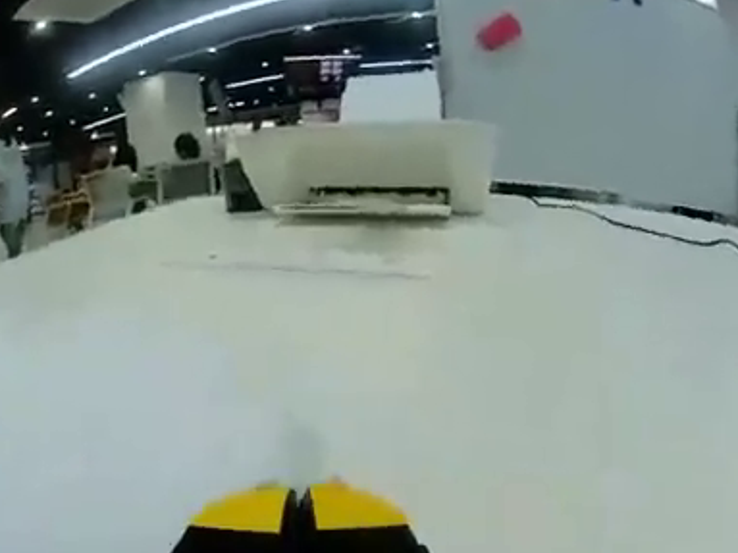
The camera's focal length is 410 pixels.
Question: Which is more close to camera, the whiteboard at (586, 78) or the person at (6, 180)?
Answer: The whiteboard

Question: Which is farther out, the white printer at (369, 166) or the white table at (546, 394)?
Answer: The white printer

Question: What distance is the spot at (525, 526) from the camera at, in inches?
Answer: 4.3 in

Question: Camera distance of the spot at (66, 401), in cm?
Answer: 16.7 cm

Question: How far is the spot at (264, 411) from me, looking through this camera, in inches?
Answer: 6.8 in

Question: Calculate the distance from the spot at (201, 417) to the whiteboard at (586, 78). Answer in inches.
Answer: 39.9 in

